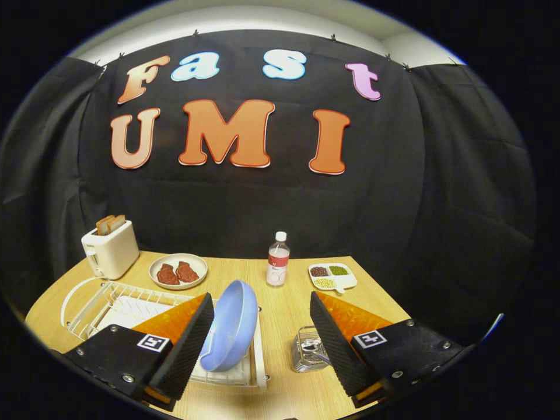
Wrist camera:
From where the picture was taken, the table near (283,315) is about forty centimetres away.
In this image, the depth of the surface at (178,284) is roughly forty-four centimetres.
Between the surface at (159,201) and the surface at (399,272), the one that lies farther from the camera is the surface at (399,272).
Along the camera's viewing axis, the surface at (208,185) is sixty-seven centimetres out.
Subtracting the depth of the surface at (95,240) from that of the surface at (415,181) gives thirty-nine centimetres.
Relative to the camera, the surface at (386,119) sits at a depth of sixty-eight centimetres.
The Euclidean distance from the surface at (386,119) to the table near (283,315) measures ninety-five centimetres.
